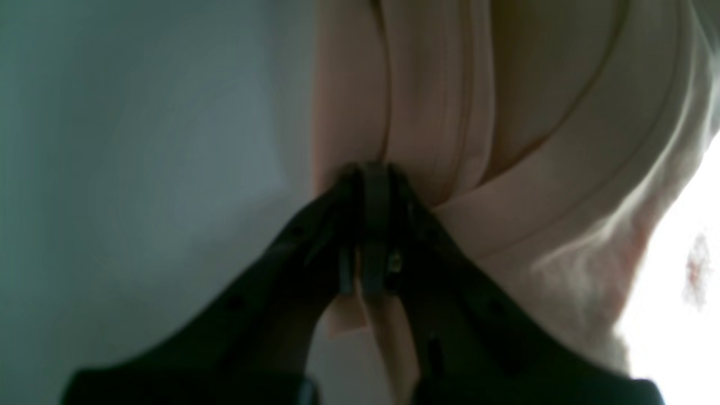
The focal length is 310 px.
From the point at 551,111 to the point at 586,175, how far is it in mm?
32

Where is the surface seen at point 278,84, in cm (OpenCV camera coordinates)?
(-3.8, -5.3, 13.3)

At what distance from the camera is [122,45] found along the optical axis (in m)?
0.128

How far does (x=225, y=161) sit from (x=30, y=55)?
0.303 ft

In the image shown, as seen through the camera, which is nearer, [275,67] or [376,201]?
[376,201]

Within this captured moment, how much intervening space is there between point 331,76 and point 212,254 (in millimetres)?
88

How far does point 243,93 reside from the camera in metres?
0.132

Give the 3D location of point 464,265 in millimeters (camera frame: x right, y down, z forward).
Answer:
(24, 15, 74)

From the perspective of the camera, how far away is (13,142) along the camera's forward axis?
0.123 metres

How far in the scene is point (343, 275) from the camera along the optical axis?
0.103m

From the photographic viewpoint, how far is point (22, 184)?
0.122 m

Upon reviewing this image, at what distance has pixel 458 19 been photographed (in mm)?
120

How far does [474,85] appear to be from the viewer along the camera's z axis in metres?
0.121

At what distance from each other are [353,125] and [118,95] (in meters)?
0.101

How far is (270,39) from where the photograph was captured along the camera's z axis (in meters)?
0.134

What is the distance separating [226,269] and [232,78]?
0.269ft

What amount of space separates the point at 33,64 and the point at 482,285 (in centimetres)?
19.1

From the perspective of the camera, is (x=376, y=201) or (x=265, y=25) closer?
(x=376, y=201)

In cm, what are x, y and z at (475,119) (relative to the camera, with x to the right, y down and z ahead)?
(4.4, -3.5, 12.2)

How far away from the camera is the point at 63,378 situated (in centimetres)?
12.4
